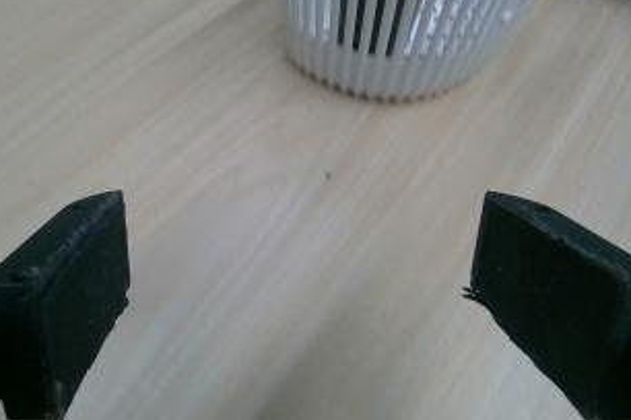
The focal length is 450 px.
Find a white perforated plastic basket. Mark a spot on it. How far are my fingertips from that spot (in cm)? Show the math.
Where the fingertips would meet: at (300, 215), depth ~ 11.4 cm
White perforated plastic basket: at (405, 5), depth ~ 18.6 cm
Forward = object depth - fingertip depth = 18.6 - 11.4 = 7.2 cm
Right of the fingertips ~ 5.0 cm
Down from the fingertips ~ -8.3 cm
Straight-line distance = sqrt(forward**2 + right**2 + down**2) = sqrt(7.2**2 + 5.0**2 + (-8.3)**2) = 12.1 cm
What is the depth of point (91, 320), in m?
0.079
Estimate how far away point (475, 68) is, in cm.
23.3
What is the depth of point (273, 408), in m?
0.161
